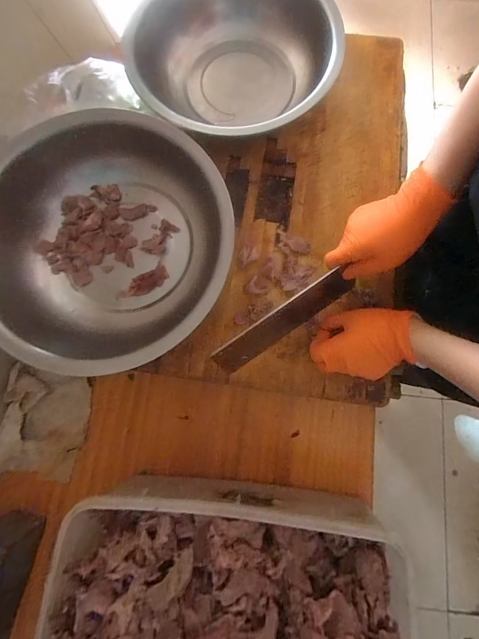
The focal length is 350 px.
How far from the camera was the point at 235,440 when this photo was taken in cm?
62.9

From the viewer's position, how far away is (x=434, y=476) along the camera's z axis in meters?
1.306

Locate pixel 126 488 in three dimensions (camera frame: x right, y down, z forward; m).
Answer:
(-0.165, 0.238, 0.636)

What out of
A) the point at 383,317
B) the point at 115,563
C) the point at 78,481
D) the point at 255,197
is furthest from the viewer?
the point at 78,481

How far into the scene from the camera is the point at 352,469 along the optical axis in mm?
604

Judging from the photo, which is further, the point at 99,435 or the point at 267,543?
the point at 99,435

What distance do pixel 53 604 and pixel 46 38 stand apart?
2.622ft

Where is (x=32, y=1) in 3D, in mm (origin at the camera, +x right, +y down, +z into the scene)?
(-324, -498, 479)

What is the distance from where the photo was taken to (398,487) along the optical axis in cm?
133.6

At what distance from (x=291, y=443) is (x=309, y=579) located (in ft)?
0.544

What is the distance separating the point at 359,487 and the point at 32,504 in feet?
1.695

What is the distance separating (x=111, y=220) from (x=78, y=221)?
0.175 feet

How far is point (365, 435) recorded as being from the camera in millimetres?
605

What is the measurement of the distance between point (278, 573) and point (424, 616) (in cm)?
116.8

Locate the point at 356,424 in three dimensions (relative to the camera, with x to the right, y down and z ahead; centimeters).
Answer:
(19.4, 15.6, 60.9)

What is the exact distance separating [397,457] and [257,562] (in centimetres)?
101.2

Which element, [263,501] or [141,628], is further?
[263,501]

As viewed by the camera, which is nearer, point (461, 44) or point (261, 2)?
point (261, 2)

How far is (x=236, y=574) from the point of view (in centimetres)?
49.0

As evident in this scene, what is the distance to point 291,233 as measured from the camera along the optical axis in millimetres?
559

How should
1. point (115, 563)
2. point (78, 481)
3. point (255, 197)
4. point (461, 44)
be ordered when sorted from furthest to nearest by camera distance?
point (461, 44), point (78, 481), point (255, 197), point (115, 563)

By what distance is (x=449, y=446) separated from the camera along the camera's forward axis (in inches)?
50.59

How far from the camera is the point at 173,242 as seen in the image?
58.6 cm
